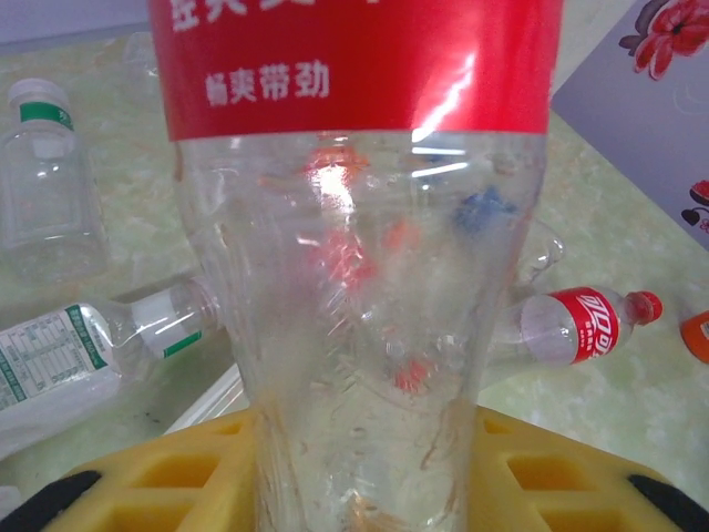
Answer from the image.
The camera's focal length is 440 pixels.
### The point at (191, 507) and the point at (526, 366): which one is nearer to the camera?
point at (191, 507)

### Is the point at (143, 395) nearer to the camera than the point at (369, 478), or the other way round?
point at (369, 478)

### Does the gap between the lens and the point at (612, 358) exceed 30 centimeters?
yes

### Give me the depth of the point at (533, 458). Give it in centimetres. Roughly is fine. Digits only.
7

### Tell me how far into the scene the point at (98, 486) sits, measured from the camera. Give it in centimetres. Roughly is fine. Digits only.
6

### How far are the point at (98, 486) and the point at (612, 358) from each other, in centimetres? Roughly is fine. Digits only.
45

